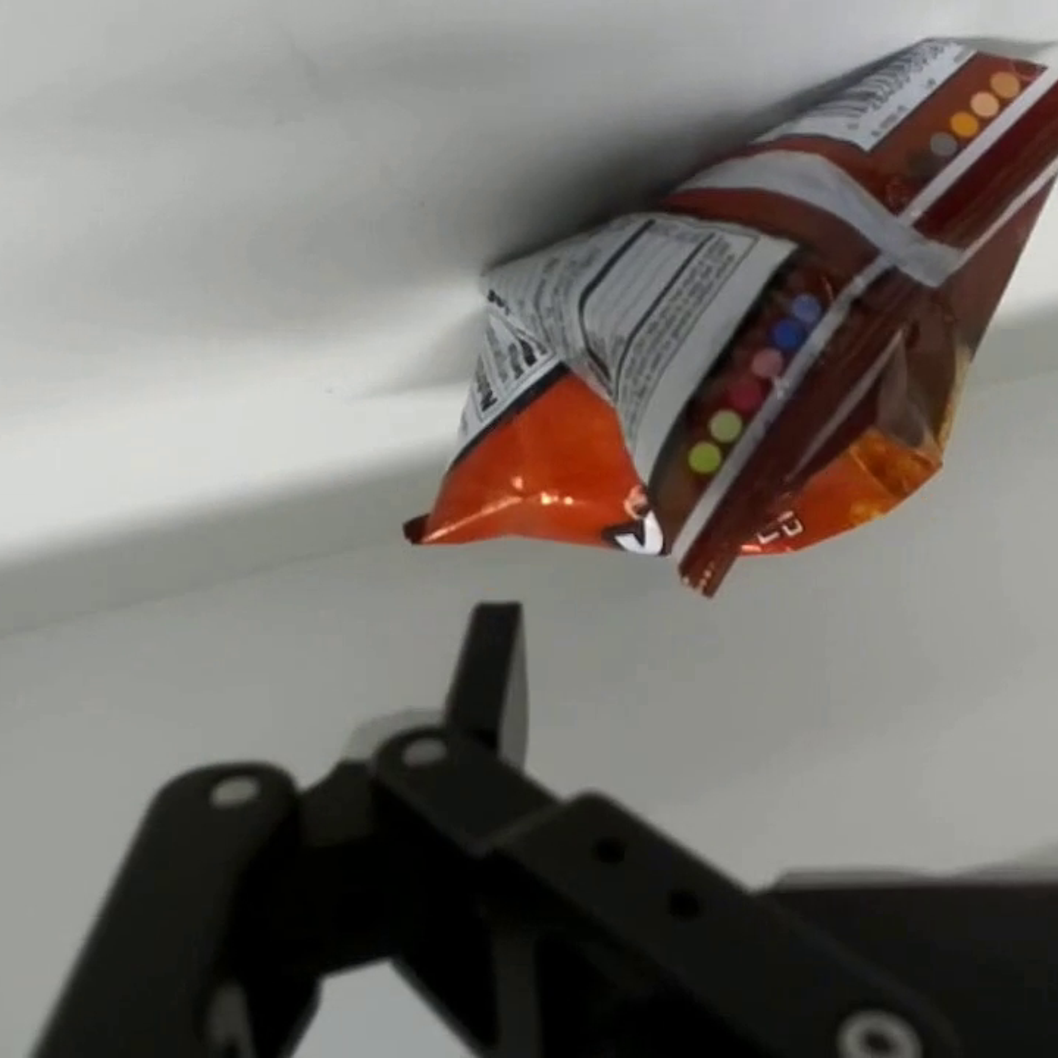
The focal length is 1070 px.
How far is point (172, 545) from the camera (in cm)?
34.7
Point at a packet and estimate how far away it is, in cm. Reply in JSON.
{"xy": [757, 337], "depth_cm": 18.4}
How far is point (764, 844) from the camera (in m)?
0.411
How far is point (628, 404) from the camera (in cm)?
19.6
